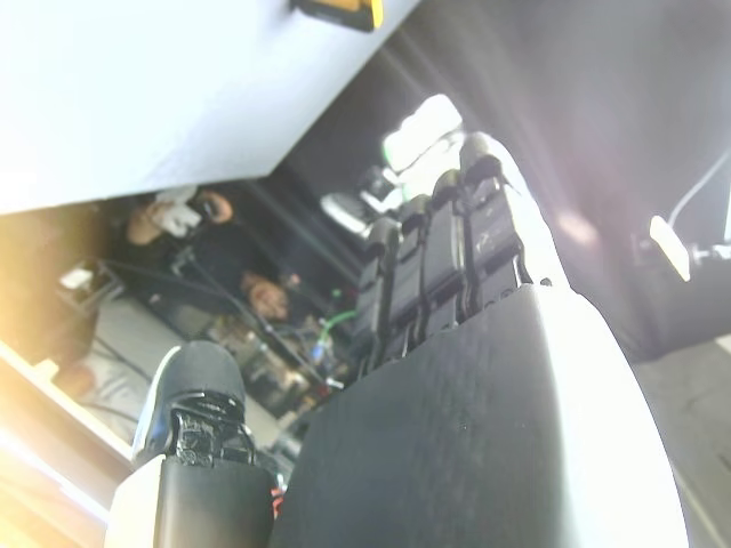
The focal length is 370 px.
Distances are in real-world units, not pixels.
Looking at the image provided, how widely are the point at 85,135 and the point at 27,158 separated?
0.146ft

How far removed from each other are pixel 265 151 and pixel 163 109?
28.5cm

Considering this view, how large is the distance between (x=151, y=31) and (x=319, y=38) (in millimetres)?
245

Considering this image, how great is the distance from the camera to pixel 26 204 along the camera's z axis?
30.0cm

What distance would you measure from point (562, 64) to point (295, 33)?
1.288 ft

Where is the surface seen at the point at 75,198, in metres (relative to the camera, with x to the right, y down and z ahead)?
(-0.294, -0.088, 0.346)

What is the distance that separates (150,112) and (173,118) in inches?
1.38

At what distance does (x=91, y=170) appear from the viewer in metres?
0.334

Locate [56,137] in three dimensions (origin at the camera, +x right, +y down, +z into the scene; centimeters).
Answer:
(-24.8, -11.4, 27.3)

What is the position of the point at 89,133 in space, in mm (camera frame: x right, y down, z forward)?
(-242, -127, 297)

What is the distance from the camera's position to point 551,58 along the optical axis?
1.829 feet

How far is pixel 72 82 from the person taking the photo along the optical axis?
0.248 meters

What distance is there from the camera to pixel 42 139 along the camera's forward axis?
0.264m

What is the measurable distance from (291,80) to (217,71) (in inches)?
5.96

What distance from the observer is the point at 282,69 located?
454 millimetres

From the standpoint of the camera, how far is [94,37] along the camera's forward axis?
234 mm

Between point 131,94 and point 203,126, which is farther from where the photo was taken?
point 203,126

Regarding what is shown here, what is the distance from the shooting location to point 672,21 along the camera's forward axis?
0.475m

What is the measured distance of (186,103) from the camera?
0.364 metres
